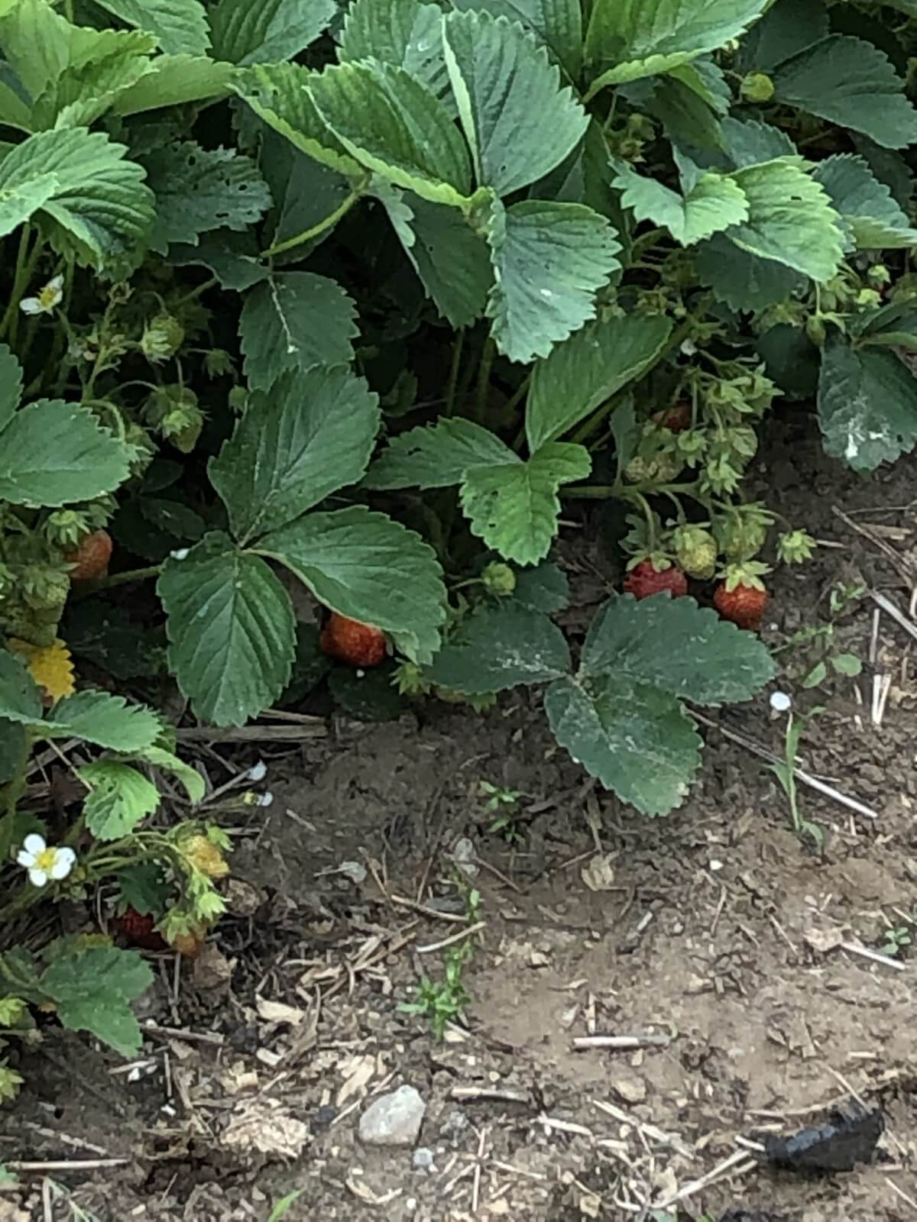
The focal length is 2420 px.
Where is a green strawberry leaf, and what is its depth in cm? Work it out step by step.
Position in the image: (675, 651)
Edge pixels: (590, 631), (773, 672)
Size in the image = sqrt((773 - 590)^2 + (672 - 631)^2) = 188 px
Actual size: about 7.8 cm
Distance = focal length * actual size / size in the image = 2420 * 7.8 / 188 = 100.4 cm
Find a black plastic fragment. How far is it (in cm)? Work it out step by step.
Position in the image: (831, 1142)
Edge pixels: (768, 1160), (884, 1126)
Size in the image = sqrt((884 - 768)^2 + (1160 - 1126)^2) = 121 px
Actual size: about 4.6 cm
Distance = focal length * actual size / size in the image = 2420 * 4.6 / 121 = 92.0 cm
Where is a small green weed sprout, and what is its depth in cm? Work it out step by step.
Position in the image: (790, 775)
Edge pixels: (790, 709), (819, 852)
Size in the image = sqrt((819 - 790)^2 + (852 - 709)^2) = 146 px
Actual size: about 6.3 cm
Distance = focal length * actual size / size in the image = 2420 * 6.3 / 146 = 104.4 cm
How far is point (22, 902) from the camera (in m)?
0.953
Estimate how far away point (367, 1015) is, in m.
0.966
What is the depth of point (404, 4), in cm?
94.1
